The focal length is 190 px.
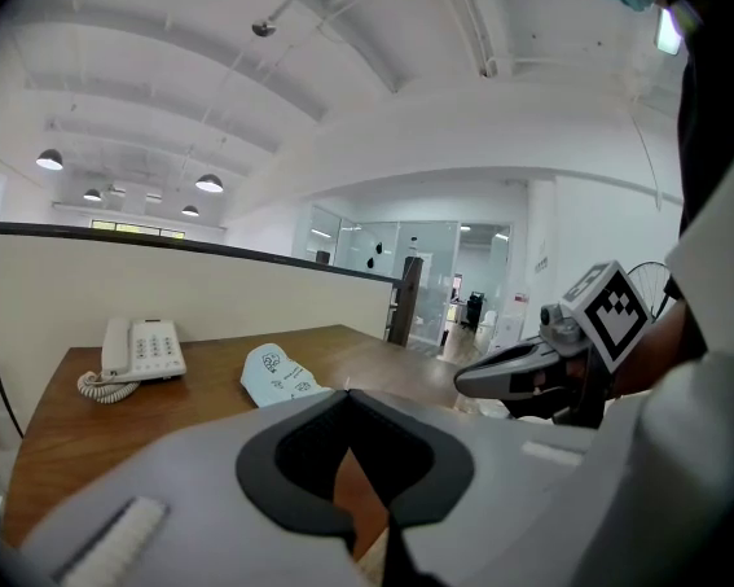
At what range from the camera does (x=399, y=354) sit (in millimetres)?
690

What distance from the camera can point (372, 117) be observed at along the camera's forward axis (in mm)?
2200

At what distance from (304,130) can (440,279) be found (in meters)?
3.806

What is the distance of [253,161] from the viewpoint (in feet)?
11.291

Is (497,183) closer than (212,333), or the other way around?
(212,333)

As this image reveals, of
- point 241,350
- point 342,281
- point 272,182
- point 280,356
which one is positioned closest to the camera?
point 280,356

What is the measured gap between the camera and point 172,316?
14.58 inches

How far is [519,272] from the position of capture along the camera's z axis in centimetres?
272.4

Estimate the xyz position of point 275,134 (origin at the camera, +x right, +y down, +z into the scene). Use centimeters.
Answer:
(-173.0, -315.6, 295.7)

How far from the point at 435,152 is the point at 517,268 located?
2220mm

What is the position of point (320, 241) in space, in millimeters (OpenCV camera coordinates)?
(-983, -1112, 4005)

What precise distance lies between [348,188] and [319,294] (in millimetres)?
2292

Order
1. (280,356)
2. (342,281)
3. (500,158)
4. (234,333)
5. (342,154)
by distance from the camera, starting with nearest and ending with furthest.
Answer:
(280,356) → (234,333) → (342,281) → (500,158) → (342,154)

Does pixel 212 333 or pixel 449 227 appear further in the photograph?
pixel 449 227

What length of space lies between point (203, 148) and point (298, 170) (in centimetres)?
210.3

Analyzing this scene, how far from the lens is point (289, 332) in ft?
2.303

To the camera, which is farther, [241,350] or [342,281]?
[342,281]

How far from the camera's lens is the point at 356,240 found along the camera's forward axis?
14.937ft

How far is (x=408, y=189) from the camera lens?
11.876 feet

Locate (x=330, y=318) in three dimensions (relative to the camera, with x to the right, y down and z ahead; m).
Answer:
(-0.171, 0.117, 0.905)

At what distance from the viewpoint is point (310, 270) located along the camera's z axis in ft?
2.486

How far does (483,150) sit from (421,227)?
2.266 meters

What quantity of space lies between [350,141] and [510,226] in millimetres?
2860
